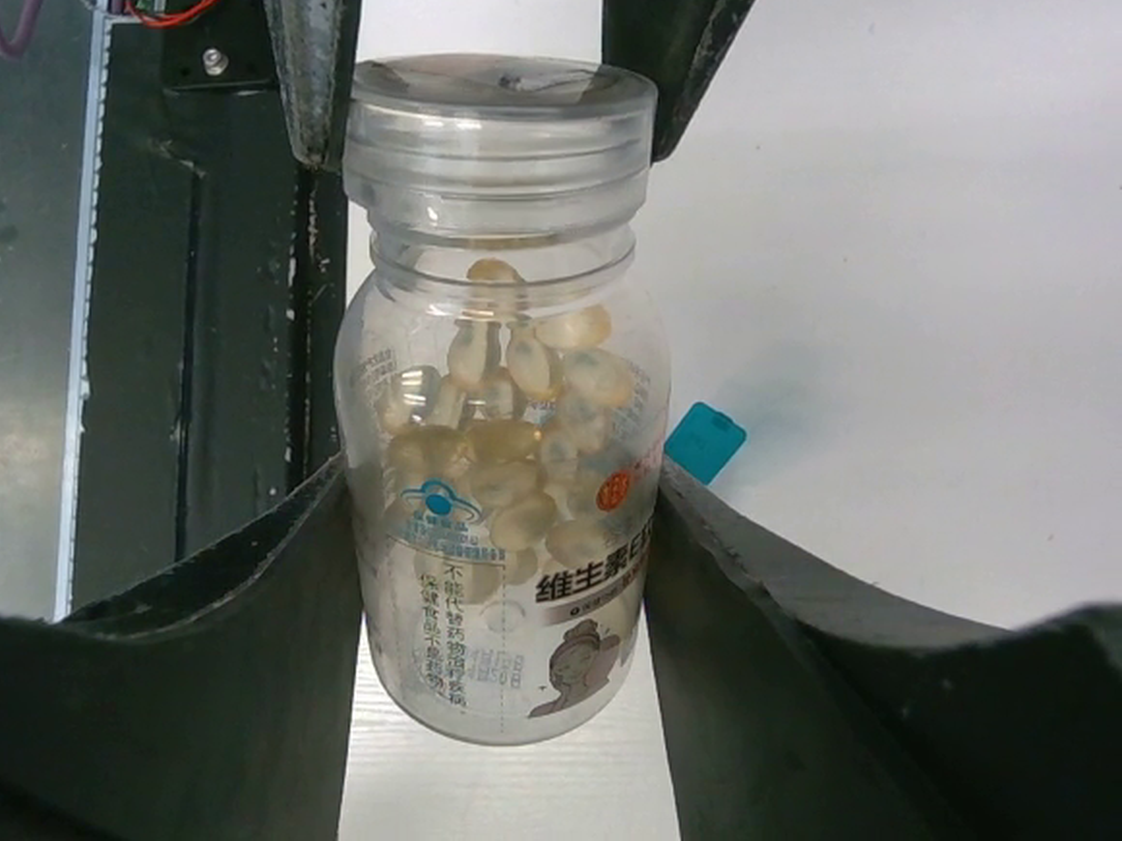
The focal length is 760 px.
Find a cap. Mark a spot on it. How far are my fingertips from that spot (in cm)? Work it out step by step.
Where the fingertips would meet: pixel (505, 467), depth ≈ 14.9 cm
Cap: pixel (471, 145), depth ≈ 8.4 cm
Ahead = object depth − fingertip depth = 8.4 − 14.9 = -6.5 cm
Right of the fingertips ≈ -0.3 cm
Down from the fingertips ≈ -4.3 cm
Distance = √(ahead² + right² + down²) = √((-6.5)² + (-0.3)² + (-4.3)²) = 7.8 cm
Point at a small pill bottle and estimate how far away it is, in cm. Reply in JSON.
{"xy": [505, 358], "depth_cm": 9.6}
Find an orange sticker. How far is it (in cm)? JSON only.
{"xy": [612, 493], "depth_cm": 10.7}
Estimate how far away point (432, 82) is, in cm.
9.1
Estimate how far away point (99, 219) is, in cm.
43.1
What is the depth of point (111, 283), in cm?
42.5
